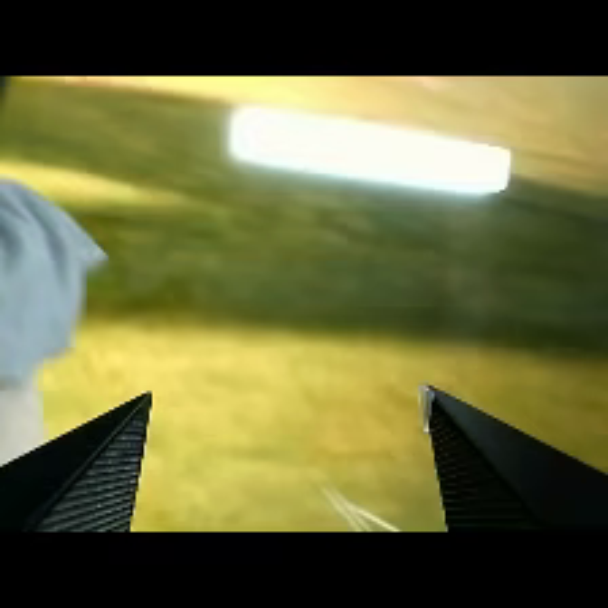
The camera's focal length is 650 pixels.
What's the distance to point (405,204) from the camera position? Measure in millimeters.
around 435 millimeters
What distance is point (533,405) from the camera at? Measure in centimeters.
around 47.6 centimeters
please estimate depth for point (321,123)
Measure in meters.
around 0.416 meters
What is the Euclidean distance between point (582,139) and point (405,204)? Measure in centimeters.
around 14.4 centimeters
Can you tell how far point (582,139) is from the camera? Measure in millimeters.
around 464 millimeters
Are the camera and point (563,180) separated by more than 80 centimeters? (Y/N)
N
